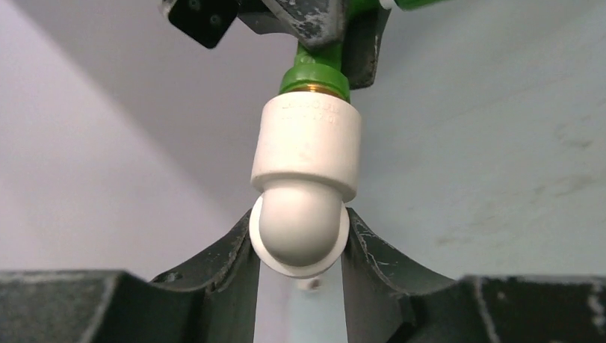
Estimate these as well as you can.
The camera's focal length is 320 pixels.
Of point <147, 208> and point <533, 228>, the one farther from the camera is point <147, 208>.
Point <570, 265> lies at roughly 303 mm from the camera.
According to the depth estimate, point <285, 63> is 885 mm from the camera.
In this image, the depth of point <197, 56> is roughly 765 mm.
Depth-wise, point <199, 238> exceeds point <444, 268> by 280 mm.
